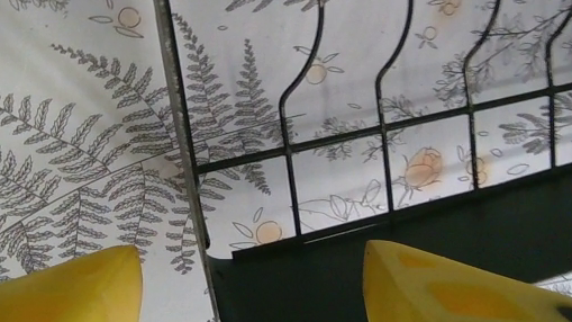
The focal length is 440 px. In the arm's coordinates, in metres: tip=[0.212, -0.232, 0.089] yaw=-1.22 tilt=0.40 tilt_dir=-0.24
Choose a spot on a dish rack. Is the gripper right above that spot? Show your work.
Dish rack: at (532, 244)
Spot straight below the gripper: (203, 170)
Error right in the picture: about 0.095 m
Error up in the picture: about -0.017 m
Picture right, in the arm's axes = (cos(yaw), sin(yaw)) = (cos(-1.22), sin(-1.22)) = (0.344, -0.939)
Picture up, in the arm's axes = (-sin(yaw), cos(yaw)) = (0.939, 0.344)
Move = error right * picture right + error up * picture up = 0.095 * (0.344, -0.939) + (-0.017) * (0.939, 0.344) = (0.017, -0.095) m
Target = tip + move = (0.212, -0.232) + (0.017, -0.095) = (0.229, -0.327) m
Length of the move = sqrt(0.017^2 + (-0.095)^2) = 0.097 m
Lined up (within 0.02 m)? 0.097 >= 0.02, so no
